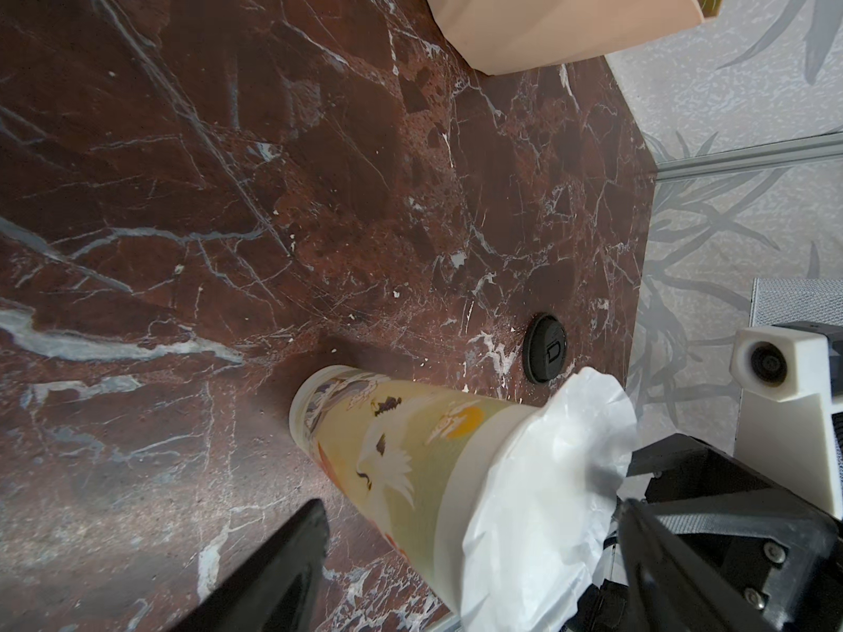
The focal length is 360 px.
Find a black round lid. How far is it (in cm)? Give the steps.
Position in the image: (544, 346)
Edge pixels: (544, 313), (544, 383)
Apparent size = 383 − 313 = 70 px
Real size ≈ 8.4 cm
Depth = focal length × real size / apparent size = 360 × 8.4 / 70 = 43.2 cm
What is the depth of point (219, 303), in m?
0.198
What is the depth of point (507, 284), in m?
0.401
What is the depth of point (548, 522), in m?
0.135
